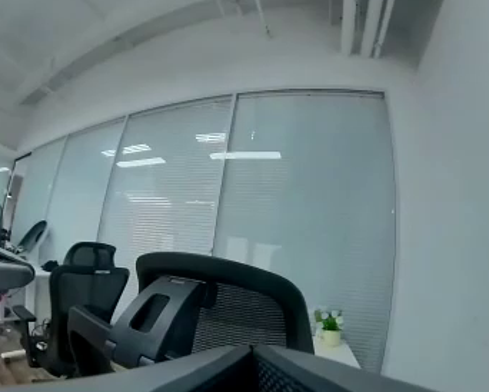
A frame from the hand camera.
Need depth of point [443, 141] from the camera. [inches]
53.0 in.
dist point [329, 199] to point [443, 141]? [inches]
42.5 in.
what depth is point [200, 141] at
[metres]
1.965 m.
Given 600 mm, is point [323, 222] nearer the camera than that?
No.
